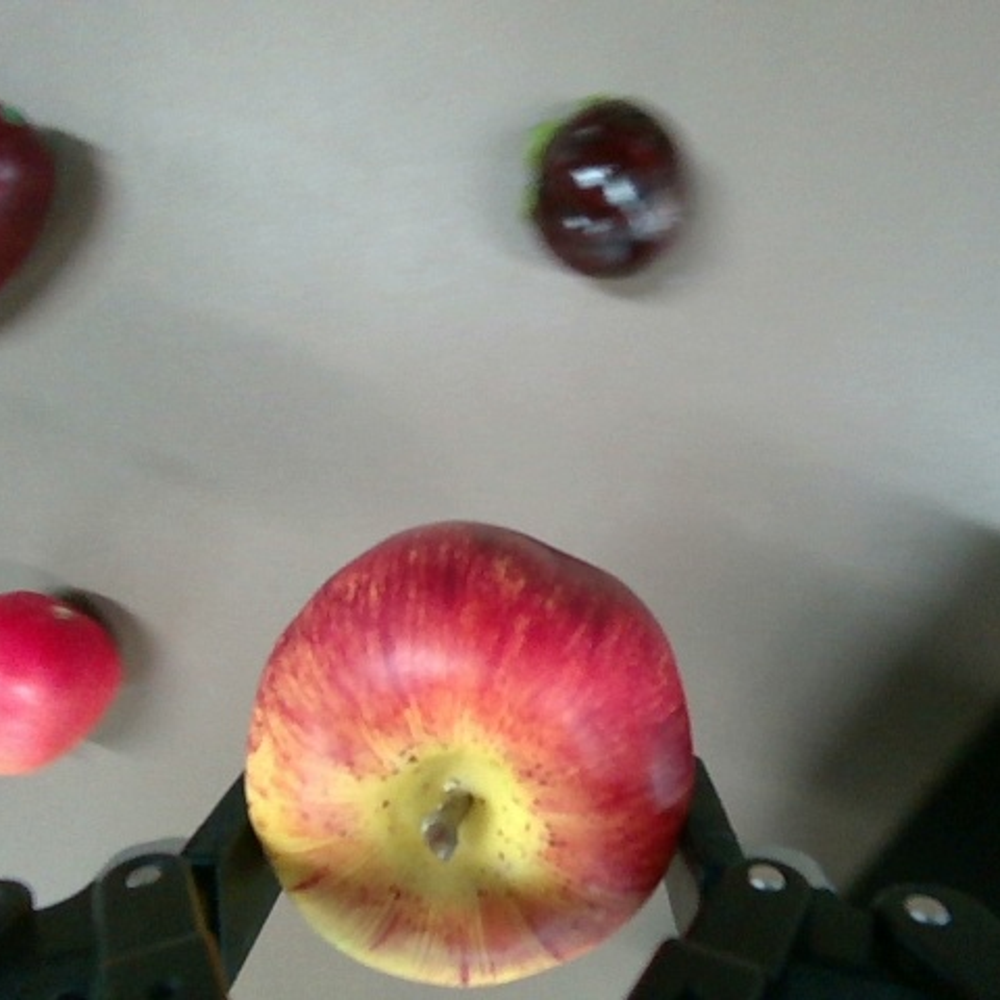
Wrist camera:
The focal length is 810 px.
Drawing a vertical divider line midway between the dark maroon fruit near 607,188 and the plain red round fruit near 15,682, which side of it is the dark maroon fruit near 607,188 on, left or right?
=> right
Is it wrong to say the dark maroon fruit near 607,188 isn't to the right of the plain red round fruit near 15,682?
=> yes
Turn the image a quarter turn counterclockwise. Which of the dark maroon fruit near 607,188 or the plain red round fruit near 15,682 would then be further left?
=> the dark maroon fruit
